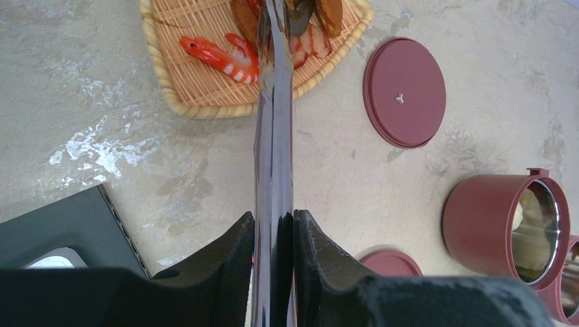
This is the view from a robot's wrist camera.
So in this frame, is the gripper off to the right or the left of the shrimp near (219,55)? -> right
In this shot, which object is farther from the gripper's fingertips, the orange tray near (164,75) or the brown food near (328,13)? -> brown food
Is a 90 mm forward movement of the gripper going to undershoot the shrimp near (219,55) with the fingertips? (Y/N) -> Y.
